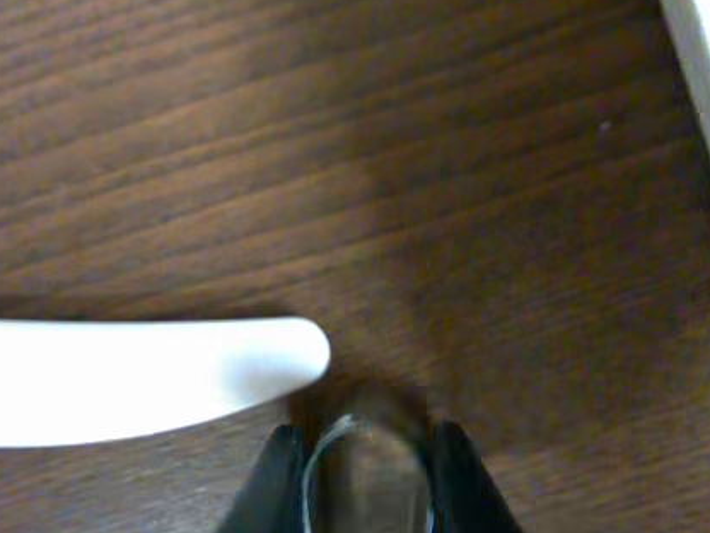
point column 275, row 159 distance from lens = 4 in
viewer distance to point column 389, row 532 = 4 in
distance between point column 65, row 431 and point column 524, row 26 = 4 in
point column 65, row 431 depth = 4 in
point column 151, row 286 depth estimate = 4 in
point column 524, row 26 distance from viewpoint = 4 in
